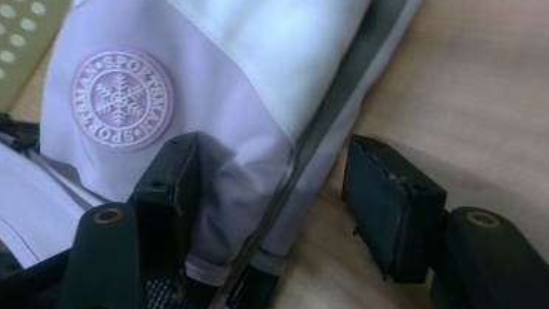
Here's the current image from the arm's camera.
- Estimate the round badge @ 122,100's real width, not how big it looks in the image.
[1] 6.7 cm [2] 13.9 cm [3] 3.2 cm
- 3
